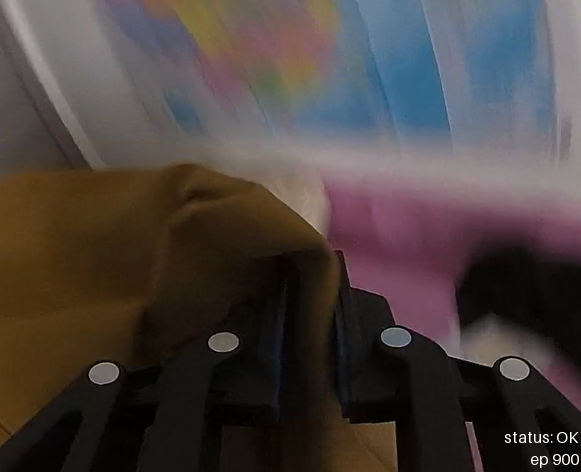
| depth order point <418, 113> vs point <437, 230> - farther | Point <437, 230>. |
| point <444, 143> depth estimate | 49.1 centimeters. |
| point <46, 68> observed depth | 124.4 centimeters. |
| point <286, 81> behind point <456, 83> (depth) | 16.8 centimeters. |
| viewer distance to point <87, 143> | 148.0 centimeters. |
